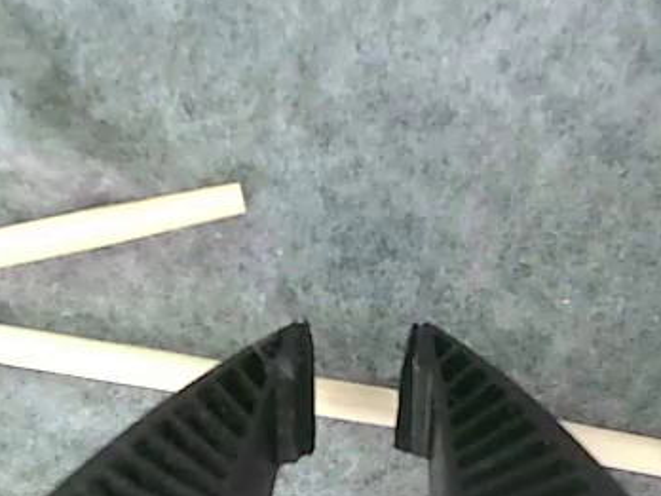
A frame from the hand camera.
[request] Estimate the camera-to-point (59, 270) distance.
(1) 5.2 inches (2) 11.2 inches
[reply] 1
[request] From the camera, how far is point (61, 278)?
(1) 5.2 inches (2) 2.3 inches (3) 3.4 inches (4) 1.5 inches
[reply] 1
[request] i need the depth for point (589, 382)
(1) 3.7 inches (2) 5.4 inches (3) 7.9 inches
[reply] 2
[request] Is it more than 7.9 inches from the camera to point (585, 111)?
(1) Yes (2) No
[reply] 2
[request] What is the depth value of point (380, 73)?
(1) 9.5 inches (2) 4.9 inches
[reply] 2
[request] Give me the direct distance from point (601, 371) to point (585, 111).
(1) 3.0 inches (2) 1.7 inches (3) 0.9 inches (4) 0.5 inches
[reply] 2
